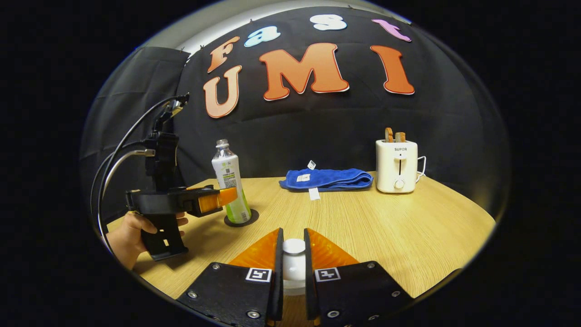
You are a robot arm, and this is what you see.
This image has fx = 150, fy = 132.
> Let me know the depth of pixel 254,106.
56.3 cm
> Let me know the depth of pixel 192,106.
68.9 cm
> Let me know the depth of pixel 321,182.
43.6 cm
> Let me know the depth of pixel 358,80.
40.5 cm
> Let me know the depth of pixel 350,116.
46.7 cm
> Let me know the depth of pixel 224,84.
58.4 cm
